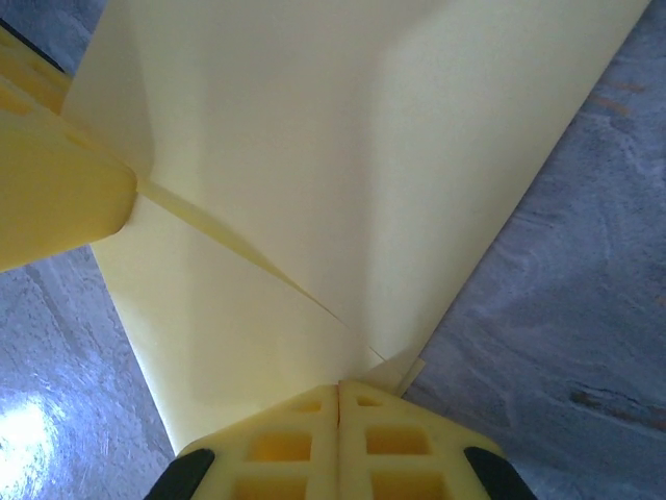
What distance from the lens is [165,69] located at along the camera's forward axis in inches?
3.98

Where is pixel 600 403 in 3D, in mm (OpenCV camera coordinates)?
(49, 28, 73)

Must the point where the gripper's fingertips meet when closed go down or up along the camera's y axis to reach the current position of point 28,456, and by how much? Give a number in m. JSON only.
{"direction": "down", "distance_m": 0.045}

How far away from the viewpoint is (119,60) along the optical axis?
10.8 cm

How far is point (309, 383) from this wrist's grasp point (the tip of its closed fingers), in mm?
9

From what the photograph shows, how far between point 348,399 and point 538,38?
75 millimetres

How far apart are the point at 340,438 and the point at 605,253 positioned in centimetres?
5.6

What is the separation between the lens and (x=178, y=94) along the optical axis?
10.0 cm

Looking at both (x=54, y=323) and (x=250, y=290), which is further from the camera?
(x=54, y=323)

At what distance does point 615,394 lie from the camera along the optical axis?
7.2cm

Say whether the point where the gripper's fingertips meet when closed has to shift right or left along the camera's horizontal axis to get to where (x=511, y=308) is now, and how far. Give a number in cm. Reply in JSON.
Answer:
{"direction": "right", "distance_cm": 3.3}

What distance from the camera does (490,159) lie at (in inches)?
2.98

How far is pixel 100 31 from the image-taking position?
0.11 meters

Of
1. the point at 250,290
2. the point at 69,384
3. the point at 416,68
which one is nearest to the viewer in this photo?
the point at 416,68

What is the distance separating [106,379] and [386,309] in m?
0.10

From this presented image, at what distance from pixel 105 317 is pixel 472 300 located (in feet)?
0.37

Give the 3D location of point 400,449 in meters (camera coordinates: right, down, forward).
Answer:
(0.012, 0.036, 0.073)

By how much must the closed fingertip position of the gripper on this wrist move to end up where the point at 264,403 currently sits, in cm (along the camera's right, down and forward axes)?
(-1.9, 0.4, 1.0)

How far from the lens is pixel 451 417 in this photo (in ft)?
0.28

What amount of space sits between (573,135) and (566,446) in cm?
5.8

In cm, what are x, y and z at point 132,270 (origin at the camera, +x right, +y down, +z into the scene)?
(-5.8, 0.6, 11.6)

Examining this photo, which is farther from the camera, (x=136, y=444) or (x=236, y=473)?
(x=136, y=444)

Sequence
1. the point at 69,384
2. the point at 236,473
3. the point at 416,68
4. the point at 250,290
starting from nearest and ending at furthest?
the point at 236,473 → the point at 416,68 → the point at 250,290 → the point at 69,384

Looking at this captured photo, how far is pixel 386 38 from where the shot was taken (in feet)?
0.26

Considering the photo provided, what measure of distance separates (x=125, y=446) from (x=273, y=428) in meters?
0.09

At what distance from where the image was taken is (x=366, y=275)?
0.09m

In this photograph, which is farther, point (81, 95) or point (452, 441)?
point (81, 95)
